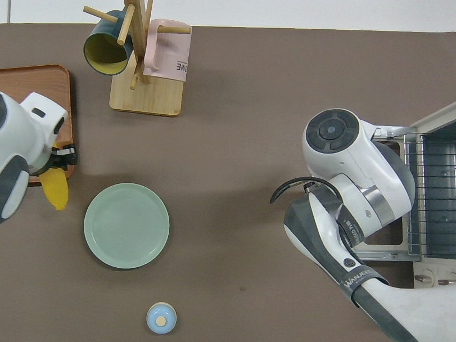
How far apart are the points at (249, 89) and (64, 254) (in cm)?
55.6
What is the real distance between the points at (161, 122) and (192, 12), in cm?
26.9
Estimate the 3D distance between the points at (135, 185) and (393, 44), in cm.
67.6
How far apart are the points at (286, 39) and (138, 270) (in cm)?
62.4
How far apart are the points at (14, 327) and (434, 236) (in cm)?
91.9
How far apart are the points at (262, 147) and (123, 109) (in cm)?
32.5
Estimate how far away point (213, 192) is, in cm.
85.3
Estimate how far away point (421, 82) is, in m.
0.88
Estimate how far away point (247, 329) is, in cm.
82.9
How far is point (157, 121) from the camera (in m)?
0.88
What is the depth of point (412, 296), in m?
0.42
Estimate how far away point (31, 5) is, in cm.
88.9
